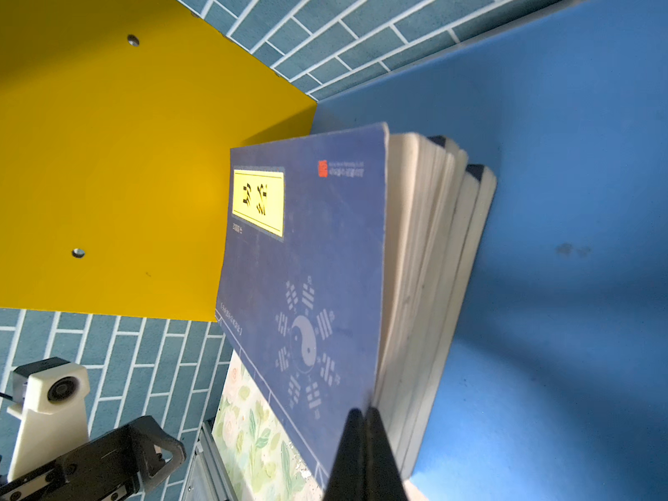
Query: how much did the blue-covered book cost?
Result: can't tell from the photo
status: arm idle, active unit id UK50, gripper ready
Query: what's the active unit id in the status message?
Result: the active unit id is UK50.
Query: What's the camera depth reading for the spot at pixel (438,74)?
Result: around 15.9 cm
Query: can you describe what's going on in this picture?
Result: a few books with cream-coloured page edges are on a blue surface, next to a yellow panel with holes in it. the nearest one has a blue cover with a yin-yang symbol and a yellow label. there's blue-grey tile pattern behind, a small white camera-like device at the lower left and a dark gripper at the bottom.
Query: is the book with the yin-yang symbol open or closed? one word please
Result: closed
